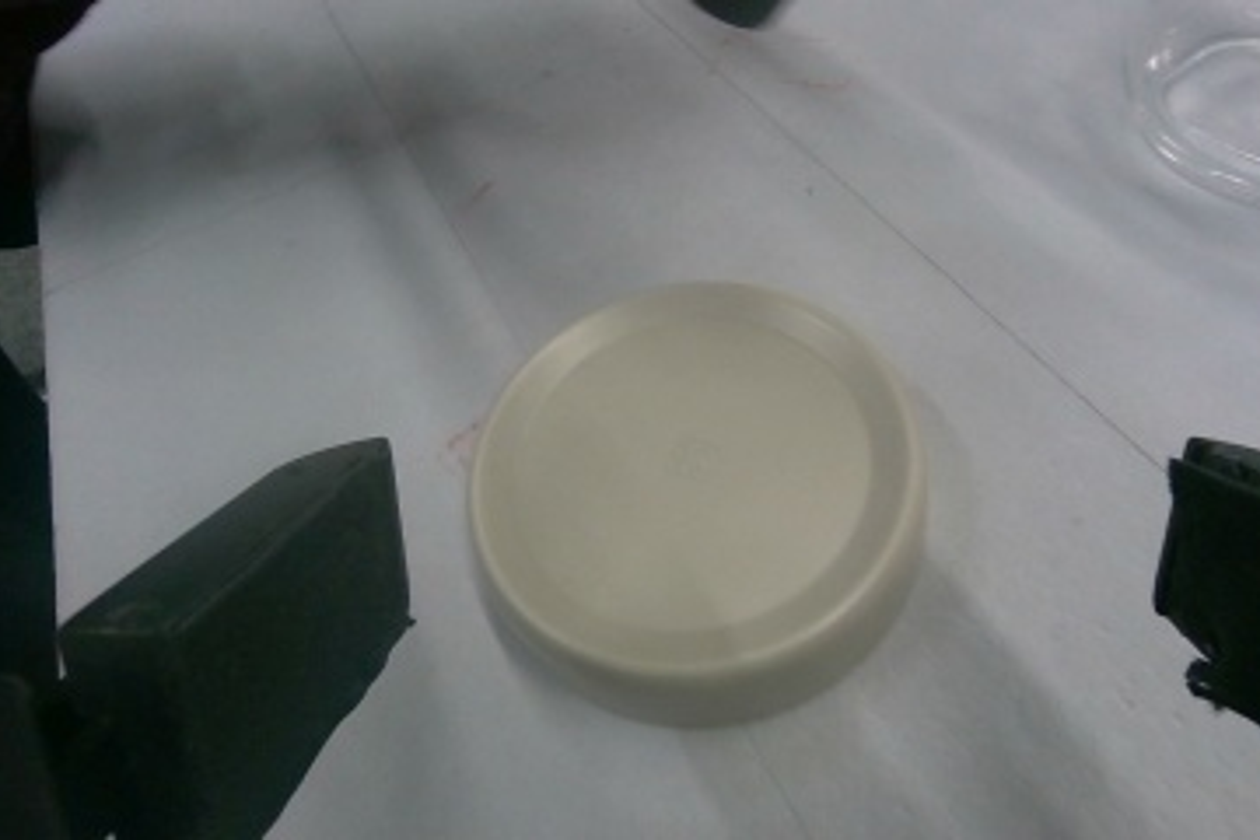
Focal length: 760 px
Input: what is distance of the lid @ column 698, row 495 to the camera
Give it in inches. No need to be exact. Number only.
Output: 5
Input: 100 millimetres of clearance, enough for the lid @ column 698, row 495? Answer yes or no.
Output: yes
